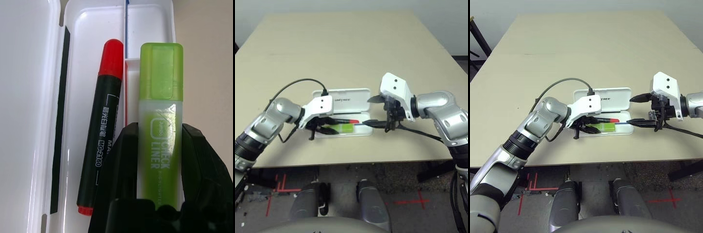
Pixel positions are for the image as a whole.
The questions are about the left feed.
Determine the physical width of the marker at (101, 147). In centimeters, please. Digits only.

1.8

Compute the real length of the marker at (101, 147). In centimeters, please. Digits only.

12.6

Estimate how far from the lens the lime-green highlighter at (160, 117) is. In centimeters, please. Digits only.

10.8

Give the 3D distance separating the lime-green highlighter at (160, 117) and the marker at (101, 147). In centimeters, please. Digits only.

4.7

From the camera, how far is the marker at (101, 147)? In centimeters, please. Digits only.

13.2

